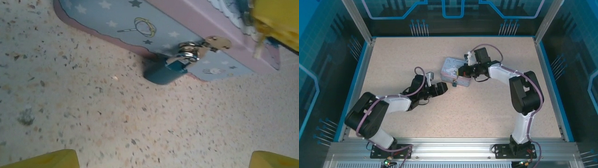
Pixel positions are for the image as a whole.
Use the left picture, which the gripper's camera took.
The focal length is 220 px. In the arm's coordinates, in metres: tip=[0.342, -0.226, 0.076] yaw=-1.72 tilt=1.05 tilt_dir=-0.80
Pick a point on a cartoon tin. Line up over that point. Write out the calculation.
Cartoon tin: pixel (109, 6)
Spot straight below the gripper: (88, 156)
Gap right in the image ≈ -0.018 m (measured in the arm's xy plane; from this camera angle, the point appears right of the landing spot)
Gap up in the image ≈ 0.078 m
Image right, in the arm's axes = (cos(yaw), sin(yaw)) = (cos(-1.72), sin(-1.72)) = (-0.149, -0.989)
Image up, in the arm's axes = (-sin(yaw), cos(yaw)) = (0.989, -0.149)
Move = gap right × image right + gap up × image up = -0.018 × (-0.149, -0.989) + 0.078 × (0.989, -0.149) = (0.080, 0.006) m
Target = tip + move = (0.342, -0.226) + (0.080, 0.006) = (0.422, -0.220) m
Distance to move = √(0.080² + 0.006²) = 0.080 m
Lined up to begin with (within 0.02 m)? 0.080 ≥ 0.02, so no
